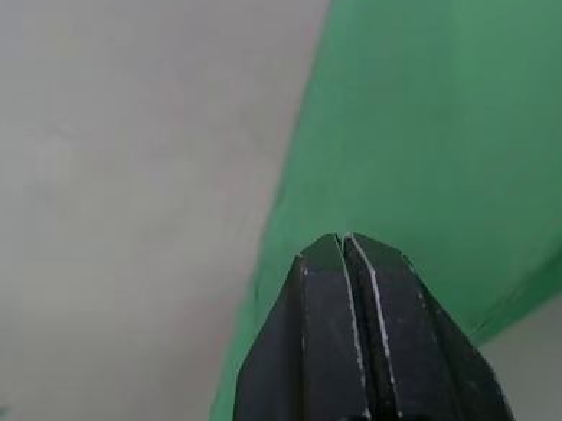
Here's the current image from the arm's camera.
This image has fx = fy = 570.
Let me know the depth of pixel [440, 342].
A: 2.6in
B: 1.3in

A: 2.6in

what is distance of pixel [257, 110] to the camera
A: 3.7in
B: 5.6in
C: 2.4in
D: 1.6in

B: 5.6in

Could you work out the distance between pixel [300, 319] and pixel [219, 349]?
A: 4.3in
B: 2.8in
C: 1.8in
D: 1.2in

C: 1.8in

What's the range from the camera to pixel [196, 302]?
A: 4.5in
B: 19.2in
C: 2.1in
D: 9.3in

A: 4.5in

